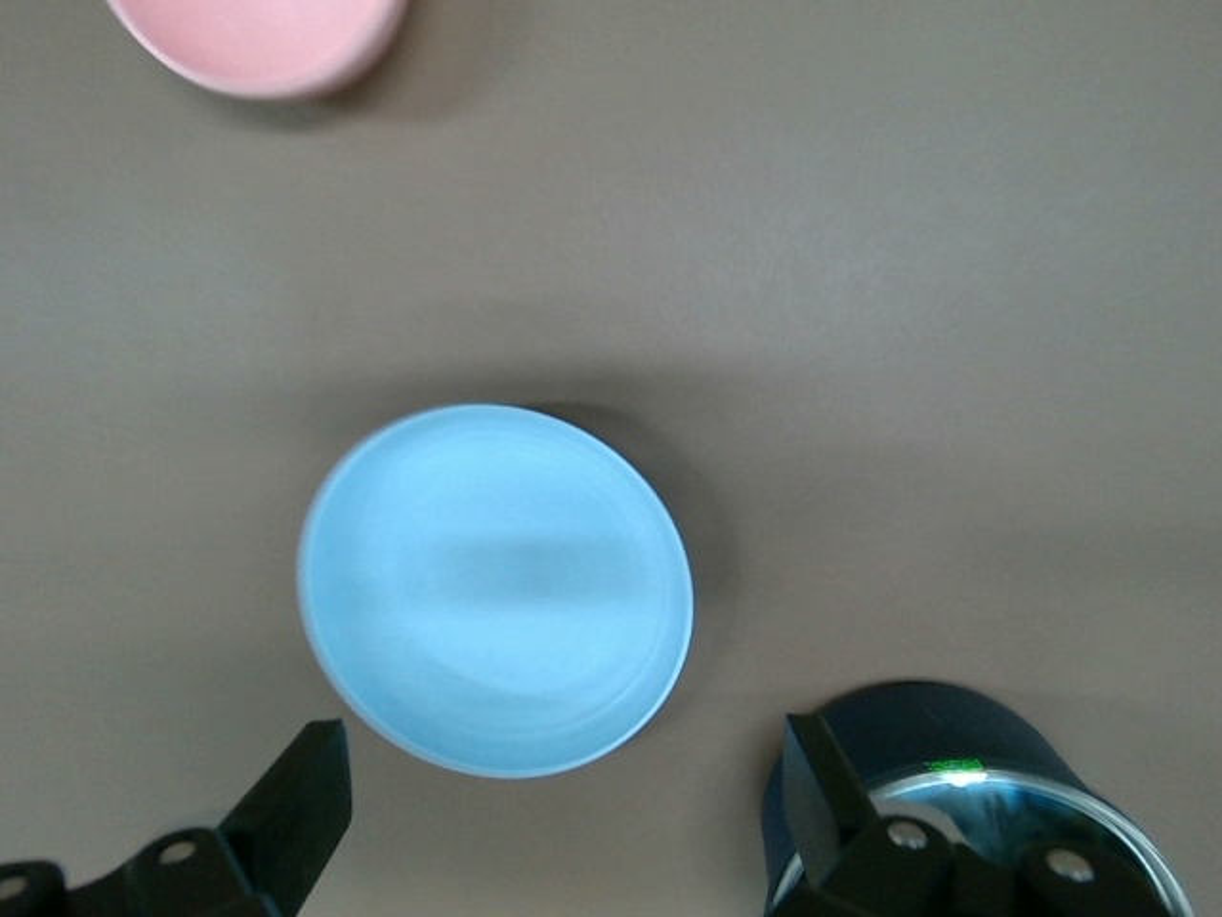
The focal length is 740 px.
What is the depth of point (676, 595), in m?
0.37
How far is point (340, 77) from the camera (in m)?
0.33
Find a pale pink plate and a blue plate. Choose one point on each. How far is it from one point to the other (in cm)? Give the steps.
Pale pink plate: pixel (252, 48), depth ≈ 34.1 cm
Blue plate: pixel (493, 577), depth ≈ 39.0 cm
Difference across the image ≈ 27.4 cm
Depth difference = 39.0 - 34.1 = 4.9 cm
Straight-line distance = sqrt(difference across the image^2 + depth difference^2) = sqrt(27.4^2 + 4.9^2) = 27.8 cm
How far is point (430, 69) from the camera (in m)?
0.35
